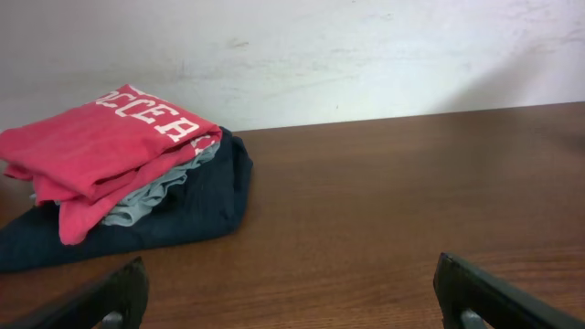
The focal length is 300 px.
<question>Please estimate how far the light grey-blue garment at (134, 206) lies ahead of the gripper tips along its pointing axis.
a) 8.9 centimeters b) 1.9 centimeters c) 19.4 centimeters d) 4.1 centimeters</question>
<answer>c</answer>
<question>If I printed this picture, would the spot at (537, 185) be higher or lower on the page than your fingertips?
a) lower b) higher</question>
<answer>b</answer>
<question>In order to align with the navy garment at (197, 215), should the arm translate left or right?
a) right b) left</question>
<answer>b</answer>
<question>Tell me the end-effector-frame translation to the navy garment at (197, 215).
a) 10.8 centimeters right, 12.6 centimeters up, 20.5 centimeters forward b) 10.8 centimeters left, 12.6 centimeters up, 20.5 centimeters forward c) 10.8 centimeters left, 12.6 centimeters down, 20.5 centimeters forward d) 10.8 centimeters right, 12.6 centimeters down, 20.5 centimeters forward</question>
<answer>c</answer>
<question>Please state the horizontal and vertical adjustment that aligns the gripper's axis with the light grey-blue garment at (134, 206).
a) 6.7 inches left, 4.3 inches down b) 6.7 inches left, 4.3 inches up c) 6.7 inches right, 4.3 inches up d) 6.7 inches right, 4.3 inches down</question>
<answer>a</answer>
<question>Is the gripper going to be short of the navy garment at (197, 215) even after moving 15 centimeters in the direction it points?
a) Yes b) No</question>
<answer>a</answer>
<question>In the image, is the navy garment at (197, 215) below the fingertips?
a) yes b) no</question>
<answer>b</answer>
